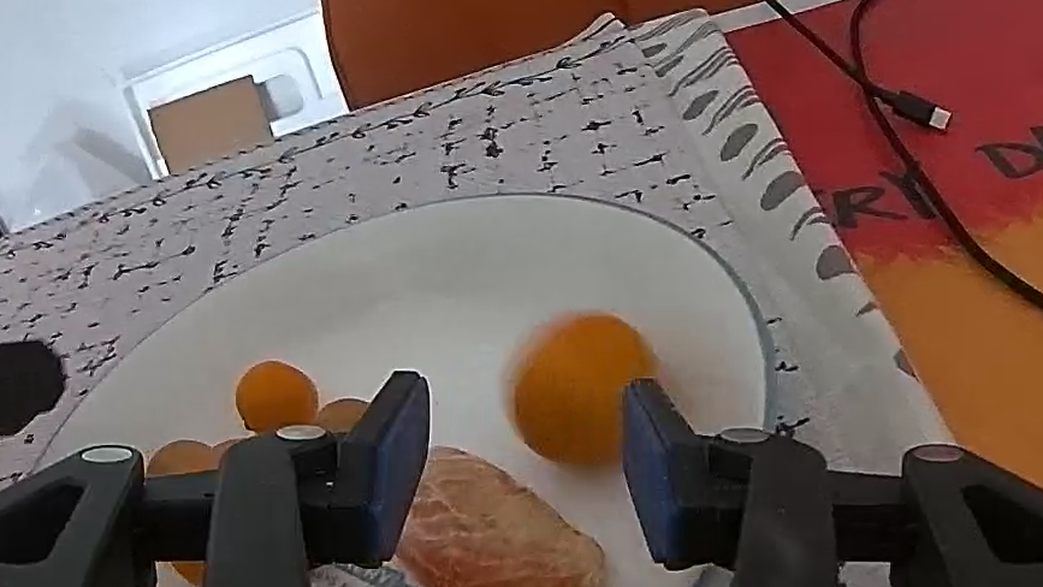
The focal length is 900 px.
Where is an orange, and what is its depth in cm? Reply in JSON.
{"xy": [572, 371], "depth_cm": 21.1}
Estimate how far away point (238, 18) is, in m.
1.696
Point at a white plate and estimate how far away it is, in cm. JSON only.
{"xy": [432, 289], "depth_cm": 28.1}
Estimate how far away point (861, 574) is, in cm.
16.0
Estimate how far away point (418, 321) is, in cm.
27.8
